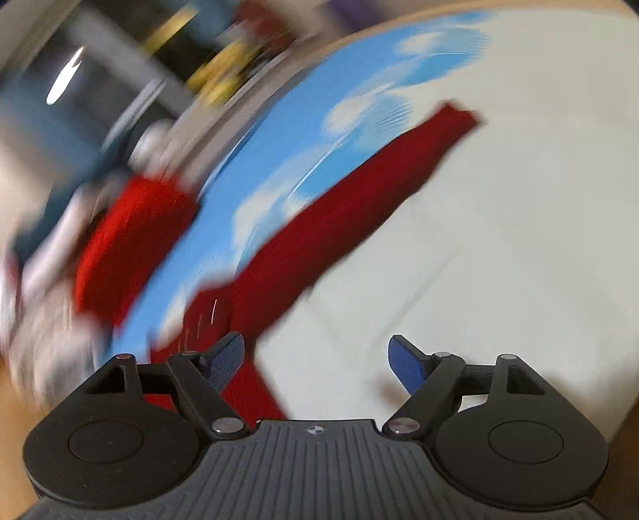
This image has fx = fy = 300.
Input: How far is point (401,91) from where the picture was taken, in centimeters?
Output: 45.2 centimeters.
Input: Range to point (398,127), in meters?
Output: 0.391 meters.
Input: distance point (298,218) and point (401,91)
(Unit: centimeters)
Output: 31.5 centimeters.
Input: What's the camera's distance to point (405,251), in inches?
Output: 10.6 inches.
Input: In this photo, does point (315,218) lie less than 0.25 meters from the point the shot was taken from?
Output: No.
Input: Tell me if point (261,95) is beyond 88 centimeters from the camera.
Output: Yes.
